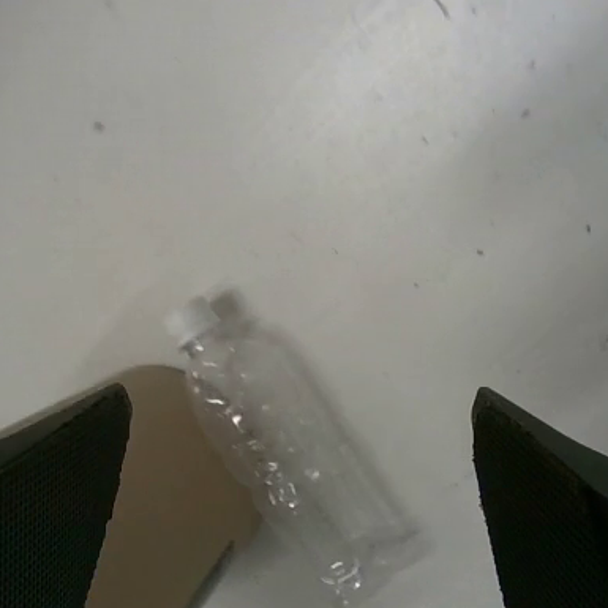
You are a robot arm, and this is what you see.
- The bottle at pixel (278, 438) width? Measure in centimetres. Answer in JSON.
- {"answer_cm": 7.8}
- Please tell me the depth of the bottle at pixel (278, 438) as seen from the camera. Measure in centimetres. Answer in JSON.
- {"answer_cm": 43.1}
